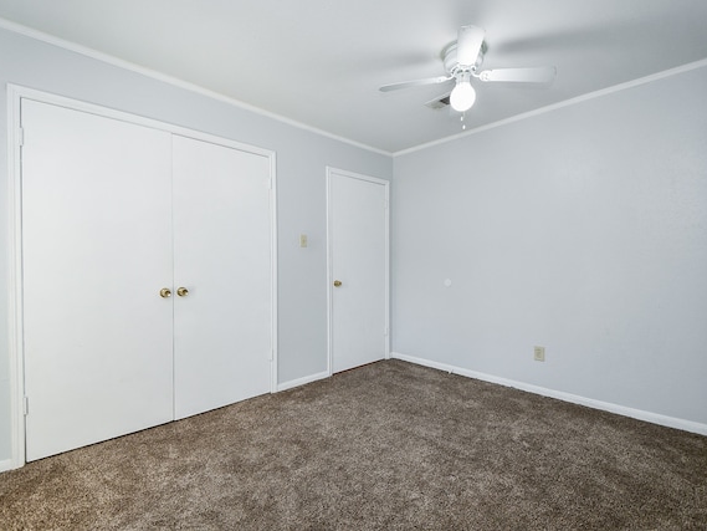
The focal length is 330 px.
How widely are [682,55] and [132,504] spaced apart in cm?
401

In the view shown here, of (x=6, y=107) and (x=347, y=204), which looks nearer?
(x=6, y=107)

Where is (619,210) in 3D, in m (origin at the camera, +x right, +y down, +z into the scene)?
(1.99, -0.41, 2.44)

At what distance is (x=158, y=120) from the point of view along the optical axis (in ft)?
7.77

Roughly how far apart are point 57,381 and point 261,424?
1252 millimetres

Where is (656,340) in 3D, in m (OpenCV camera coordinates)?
(2.14, 0.53, 2.29)

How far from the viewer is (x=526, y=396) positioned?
280 centimetres

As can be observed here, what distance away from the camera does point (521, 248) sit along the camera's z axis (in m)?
2.95

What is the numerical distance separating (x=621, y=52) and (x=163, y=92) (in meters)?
3.02

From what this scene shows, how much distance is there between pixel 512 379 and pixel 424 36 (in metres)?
2.81

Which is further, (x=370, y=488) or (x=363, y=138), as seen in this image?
(x=363, y=138)

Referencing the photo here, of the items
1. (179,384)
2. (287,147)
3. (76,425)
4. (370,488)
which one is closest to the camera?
(370,488)

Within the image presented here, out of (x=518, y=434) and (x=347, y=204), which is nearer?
(x=518, y=434)

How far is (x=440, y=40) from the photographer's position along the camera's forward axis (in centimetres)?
192

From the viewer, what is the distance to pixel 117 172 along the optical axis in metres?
2.22

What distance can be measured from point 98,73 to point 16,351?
172cm

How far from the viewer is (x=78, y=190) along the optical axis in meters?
2.09

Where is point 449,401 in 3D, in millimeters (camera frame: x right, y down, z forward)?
(798, 1124, 2744)

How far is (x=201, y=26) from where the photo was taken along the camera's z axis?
6.07 ft

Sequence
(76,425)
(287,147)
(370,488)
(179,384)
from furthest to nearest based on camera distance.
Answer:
(287,147)
(179,384)
(76,425)
(370,488)

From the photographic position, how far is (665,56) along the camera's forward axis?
2.06m

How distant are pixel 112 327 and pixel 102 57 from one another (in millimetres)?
1709

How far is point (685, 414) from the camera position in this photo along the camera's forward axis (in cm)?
220
